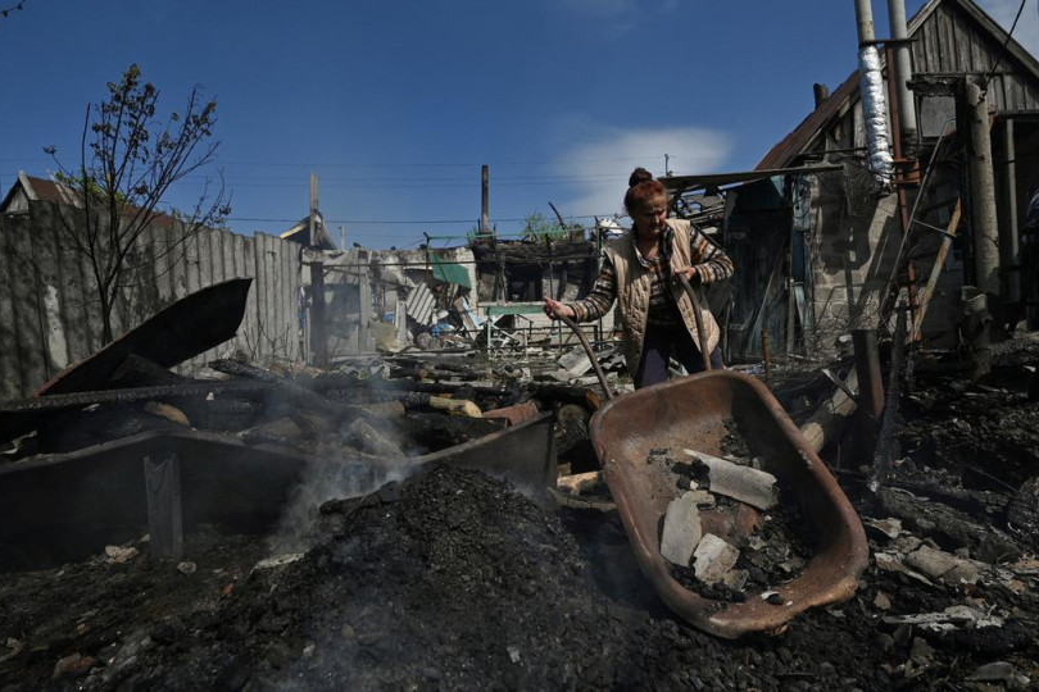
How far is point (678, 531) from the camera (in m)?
2.412
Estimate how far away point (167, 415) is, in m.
3.385
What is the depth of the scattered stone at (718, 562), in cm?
234.6
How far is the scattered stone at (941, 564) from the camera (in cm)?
251.3
